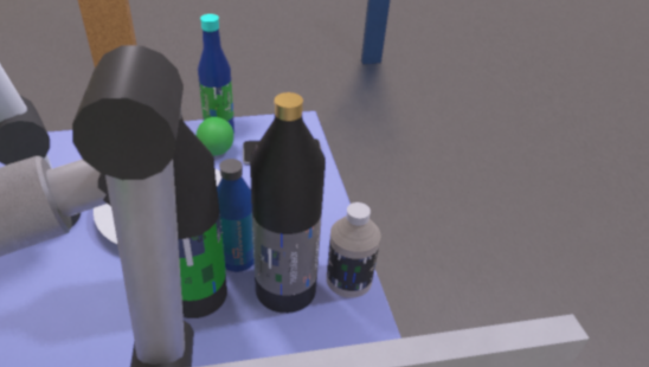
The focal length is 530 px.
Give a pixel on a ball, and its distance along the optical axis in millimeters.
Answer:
(216, 135), 949 millimeters

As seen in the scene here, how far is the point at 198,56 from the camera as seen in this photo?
2.751 m

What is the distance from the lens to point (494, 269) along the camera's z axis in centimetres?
173.4

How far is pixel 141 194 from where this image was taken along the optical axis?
1.079ft

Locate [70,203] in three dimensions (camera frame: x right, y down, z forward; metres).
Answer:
(-0.212, 0.016, 0.433)

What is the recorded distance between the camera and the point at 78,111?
0.924ft

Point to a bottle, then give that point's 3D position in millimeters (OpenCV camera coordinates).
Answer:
(352, 252), at (36, 91, 699)

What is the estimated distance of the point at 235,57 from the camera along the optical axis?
108.66 inches

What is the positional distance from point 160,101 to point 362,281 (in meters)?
0.503

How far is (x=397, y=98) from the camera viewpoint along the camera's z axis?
252.1 cm

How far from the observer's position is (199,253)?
0.639 metres

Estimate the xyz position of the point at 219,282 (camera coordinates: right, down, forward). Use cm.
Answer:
(-14.0, 13.2, 70.1)

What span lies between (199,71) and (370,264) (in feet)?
1.572

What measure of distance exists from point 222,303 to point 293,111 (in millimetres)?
316

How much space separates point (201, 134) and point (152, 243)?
617 mm

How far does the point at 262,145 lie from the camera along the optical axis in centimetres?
59.0
